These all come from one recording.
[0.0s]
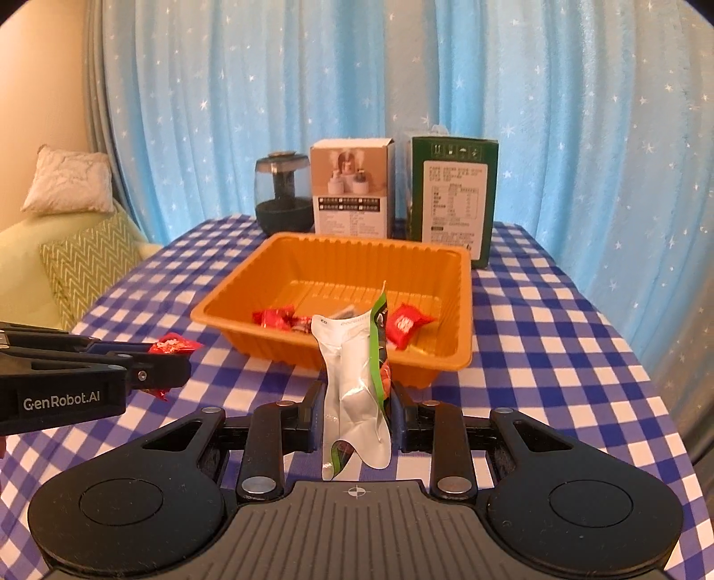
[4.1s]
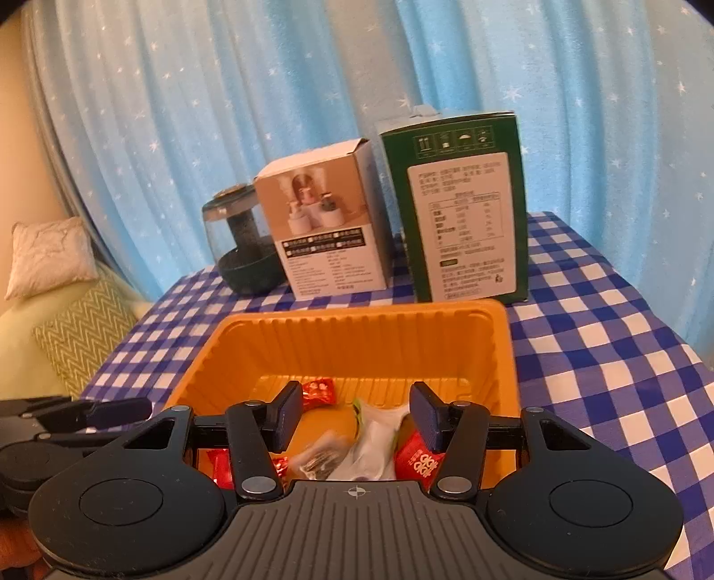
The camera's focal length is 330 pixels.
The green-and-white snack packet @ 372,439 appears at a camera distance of 21.5 centimeters.
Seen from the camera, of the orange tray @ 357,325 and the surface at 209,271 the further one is the surface at 209,271.
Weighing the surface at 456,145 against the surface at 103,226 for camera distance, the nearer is the surface at 456,145.
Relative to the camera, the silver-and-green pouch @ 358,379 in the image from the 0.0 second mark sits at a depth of 13.7 centimeters.
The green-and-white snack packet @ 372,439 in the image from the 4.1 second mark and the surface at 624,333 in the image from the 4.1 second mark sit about 26.6 centimeters from each other.
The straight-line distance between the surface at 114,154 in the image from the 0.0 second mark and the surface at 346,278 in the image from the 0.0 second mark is 140.2 centimeters.
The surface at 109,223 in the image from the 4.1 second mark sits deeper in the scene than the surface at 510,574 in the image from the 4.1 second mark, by 100.3 centimeters.
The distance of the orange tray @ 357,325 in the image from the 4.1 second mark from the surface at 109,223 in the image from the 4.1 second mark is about 129.9 centimeters.
